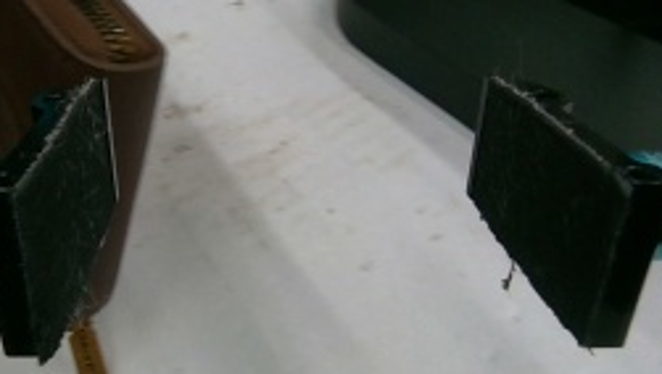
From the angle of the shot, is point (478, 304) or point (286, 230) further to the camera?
point (286, 230)

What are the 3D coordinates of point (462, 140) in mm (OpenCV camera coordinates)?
(61, -22, 282)

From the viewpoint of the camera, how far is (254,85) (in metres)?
0.314

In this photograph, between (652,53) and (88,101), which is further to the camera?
(652,53)

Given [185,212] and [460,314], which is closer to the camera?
[460,314]

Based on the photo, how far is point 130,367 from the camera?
201 mm

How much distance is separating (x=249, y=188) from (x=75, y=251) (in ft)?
0.582

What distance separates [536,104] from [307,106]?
21.2 centimetres

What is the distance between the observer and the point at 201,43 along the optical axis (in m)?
0.343

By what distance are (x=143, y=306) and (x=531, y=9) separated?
0.287 meters

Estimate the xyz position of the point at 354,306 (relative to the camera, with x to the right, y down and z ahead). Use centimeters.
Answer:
(0.8, 4.4, 22.1)

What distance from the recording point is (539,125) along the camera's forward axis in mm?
92

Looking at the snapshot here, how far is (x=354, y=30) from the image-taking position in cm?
32.8

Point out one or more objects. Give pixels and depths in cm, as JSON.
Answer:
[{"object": "tray", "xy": [531, 1], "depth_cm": 36.8}, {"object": "pouch", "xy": [46, 80], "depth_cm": 12.4}]

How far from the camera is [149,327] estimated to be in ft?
0.695

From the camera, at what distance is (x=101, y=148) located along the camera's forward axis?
0.094m

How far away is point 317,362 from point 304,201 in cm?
7.4

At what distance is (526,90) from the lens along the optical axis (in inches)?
3.88
